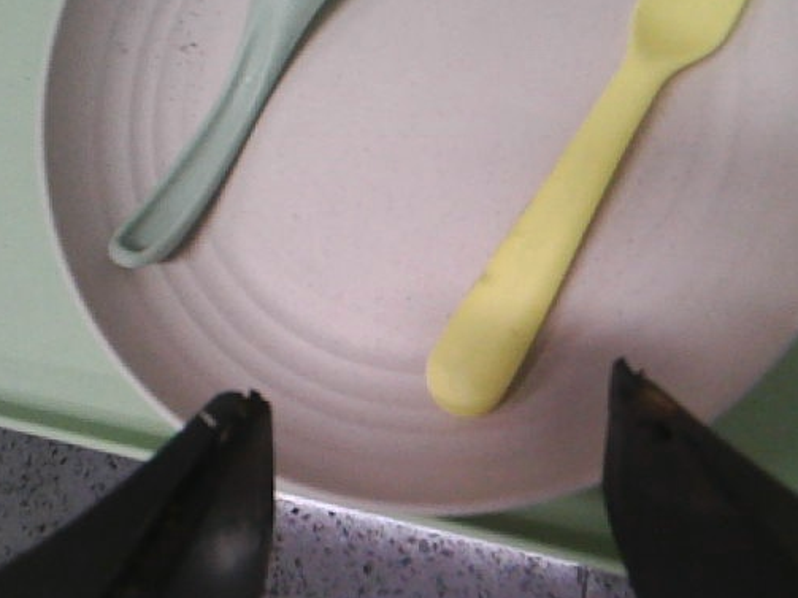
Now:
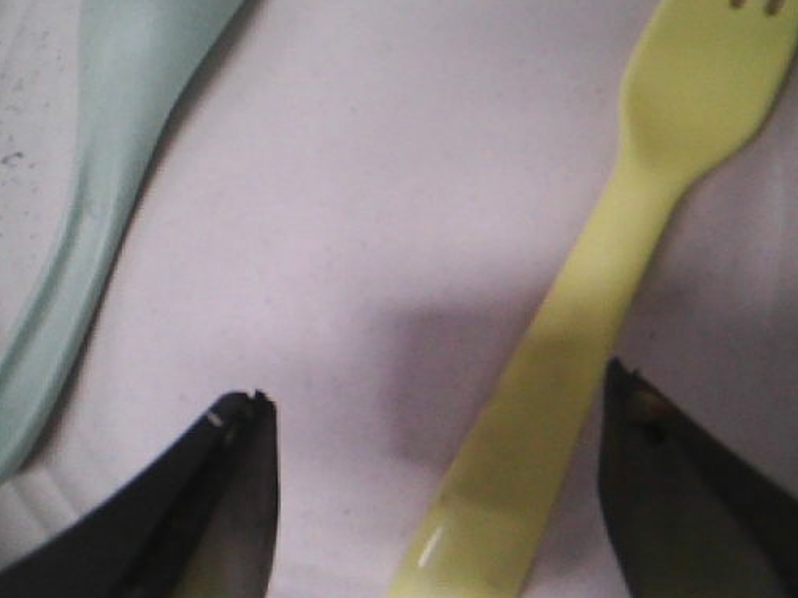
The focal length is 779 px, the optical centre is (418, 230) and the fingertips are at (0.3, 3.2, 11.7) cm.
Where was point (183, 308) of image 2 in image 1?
[303, 153]
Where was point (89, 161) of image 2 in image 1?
[250, 45]
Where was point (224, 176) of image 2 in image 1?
[343, 65]
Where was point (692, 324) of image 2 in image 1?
[667, 172]
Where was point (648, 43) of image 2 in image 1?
out of view
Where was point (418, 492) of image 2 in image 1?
[462, 284]
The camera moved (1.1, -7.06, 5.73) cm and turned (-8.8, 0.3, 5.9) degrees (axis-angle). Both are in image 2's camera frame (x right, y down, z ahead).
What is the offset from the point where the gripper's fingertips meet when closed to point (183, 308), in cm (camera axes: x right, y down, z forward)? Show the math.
In image 1: (303, 153)
Lens distortion: small
Without the rotation = (303, 153) rotated by (8.8, -0.3, -5.9) degrees = (282, 42)
Parallax in y = 42 - 308 = -266 px
Pixels from centre = 42 - 230 = -188 px
Depth = (focal length · move down - pixels from centre · move ahead) / parallax = (779 · (-7.06) - (-188) · 5.73) / (-266) = (-5499.74 - (-1077.24)) / (-266) = -4422.5 / (-266) = 16.6 cm
Right of the camera = (x - centre x) · depth / focal length = (183 - 418) · 16.6 / 779 = -5.0 cm
Down from the camera = (y - centre y) · depth / focal length = (308 - 230) · 16.6 / 779 = 1.7 cm
Offset = (right, down, depth) - fingertips = (-5.0, 1.7, 16.6) - (0.3, 3.2, 11.7) = (-5.3, -1.5, 4.9) cm
Between the fingers? no
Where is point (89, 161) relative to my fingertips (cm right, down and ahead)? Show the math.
In image 1: (250, 45)
Lens distortion: small
Without the rotation = (250, 45) rotated by (8.8, -0.3, -5.9) degrees = (212, -67)
Parallax in y = -67 - 161 = -228 px
Pixels from centre = -67 - 230 = -297 px
Depth = (focal length · move down - pixels from centre · move ahead) / parallax = (779 · (-7.06) - (-297) · 5.73) / (-228) = (-5499.74 - (-1701.81)) / (-228) = -3797.93 / (-228) = 16.7 cm
Right of the camera = (x - centre x) · depth / focal length = (89 - 418) · 16.7 / 779 = -7.1 cm
Down from the camera = (y - centre y) · depth / focal length = (161 - 230) · 16.7 / 779 = -1.5 cm
Offset = (right, down, depth) - fingertips = (-7.1, -1.5, 16.7) - (0.3, 3.2, 11.7) = (-7.4, -4.7, 5.0) cm
Between the fingers? no
